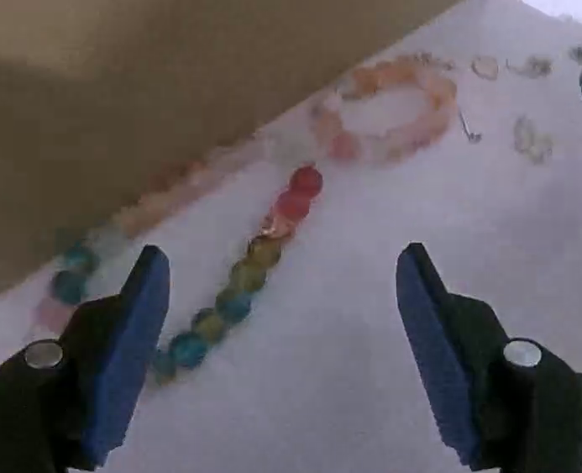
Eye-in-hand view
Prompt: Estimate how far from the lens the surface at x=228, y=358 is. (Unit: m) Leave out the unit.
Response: 0.17

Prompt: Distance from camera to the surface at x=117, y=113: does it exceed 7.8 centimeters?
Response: yes

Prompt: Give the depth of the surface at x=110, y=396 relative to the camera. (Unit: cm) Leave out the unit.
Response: 8

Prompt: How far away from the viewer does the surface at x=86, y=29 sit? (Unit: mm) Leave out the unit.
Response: 105

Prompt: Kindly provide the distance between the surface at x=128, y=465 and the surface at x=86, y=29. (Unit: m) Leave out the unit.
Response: 0.13

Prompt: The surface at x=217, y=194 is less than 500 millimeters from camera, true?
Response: yes

